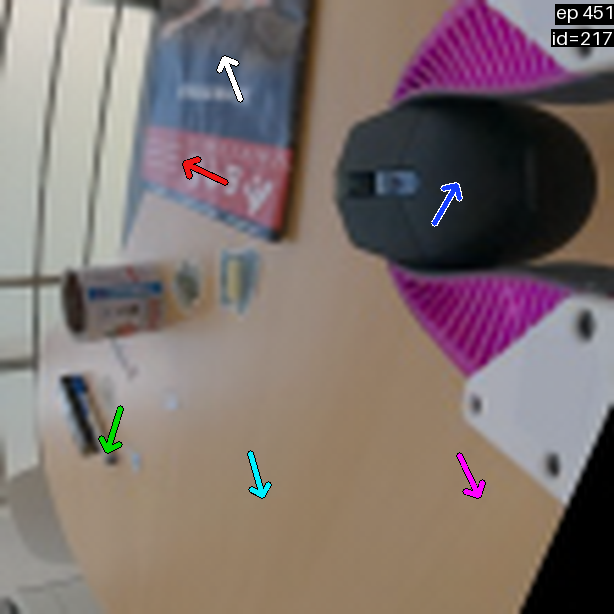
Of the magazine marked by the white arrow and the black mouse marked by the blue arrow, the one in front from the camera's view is the black mouse.
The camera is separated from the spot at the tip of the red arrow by 39.2 cm.
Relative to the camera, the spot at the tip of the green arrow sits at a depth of 62.1 cm.
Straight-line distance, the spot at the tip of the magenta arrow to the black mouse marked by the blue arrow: 21.2 cm.
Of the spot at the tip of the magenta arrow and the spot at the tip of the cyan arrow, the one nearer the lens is the spot at the tip of the magenta arrow.
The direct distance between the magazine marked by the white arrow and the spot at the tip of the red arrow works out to 9.9 cm.
